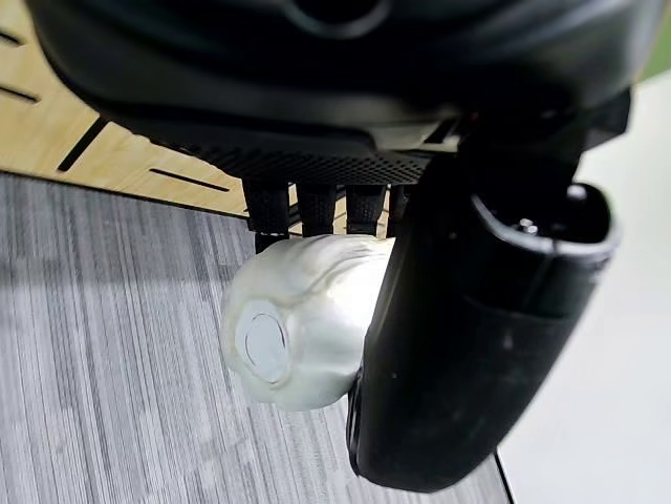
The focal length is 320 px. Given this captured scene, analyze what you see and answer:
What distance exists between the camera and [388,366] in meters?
0.057

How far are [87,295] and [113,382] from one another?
0.606ft

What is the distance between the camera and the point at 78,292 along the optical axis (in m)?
0.634

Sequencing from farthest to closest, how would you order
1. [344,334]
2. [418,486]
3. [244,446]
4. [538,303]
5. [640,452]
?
[640,452]
[244,446]
[344,334]
[418,486]
[538,303]

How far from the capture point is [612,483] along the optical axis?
146.1cm

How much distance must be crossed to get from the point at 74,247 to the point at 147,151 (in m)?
0.265

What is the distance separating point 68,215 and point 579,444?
2199 millimetres

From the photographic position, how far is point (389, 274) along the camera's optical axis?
0.189 feet

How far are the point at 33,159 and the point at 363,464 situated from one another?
0.754 meters

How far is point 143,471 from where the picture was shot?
62.1cm

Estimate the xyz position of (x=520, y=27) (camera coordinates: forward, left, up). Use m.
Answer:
(0.038, -0.020, 0.028)

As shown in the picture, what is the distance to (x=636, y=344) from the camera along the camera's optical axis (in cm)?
138.4

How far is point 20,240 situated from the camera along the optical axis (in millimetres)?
582

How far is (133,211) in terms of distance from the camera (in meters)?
0.782

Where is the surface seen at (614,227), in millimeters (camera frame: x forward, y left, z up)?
(47, -39, 5)

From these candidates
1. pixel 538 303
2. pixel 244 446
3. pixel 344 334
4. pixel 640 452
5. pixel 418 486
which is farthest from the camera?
pixel 640 452

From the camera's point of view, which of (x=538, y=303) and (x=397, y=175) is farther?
(x=397, y=175)

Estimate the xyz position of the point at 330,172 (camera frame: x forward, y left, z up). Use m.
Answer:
(0.092, 0.006, 0.026)

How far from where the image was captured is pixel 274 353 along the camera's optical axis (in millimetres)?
106

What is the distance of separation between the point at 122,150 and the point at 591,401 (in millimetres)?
2040

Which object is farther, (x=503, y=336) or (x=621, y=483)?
(x=621, y=483)

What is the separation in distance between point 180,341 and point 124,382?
0.145 metres

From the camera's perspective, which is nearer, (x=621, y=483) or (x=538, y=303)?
(x=538, y=303)
